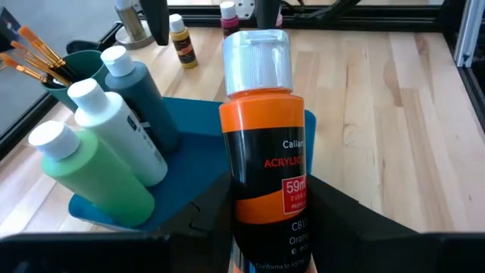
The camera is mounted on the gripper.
[request] Going to the orange bottle seen at 263,112 after the light-green bottle seen at 81,163, would the gripper head right or left?
[reply] right
[request] Which way would a fan aimed from the orange bottle seen at 263,112 at the dark teal bottle seen at 129,80 push the air, left or right as seen by the camera?
[reply] left
[request] Treating the picture as a map oriented with north at the top, which is further south: the dark teal bottle seen at 129,80 or the light-green bottle seen at 81,163?
[reply] the light-green bottle
[request] Panning which way, left or right, would be a mistake if you want the dark teal bottle seen at 129,80 centred in the shot?
[reply] right
[request] If the dark teal bottle seen at 129,80 were picked up and set down right beside the orange bottle seen at 263,112, would it have moved mostly away from the camera or toward the camera?
[reply] toward the camera
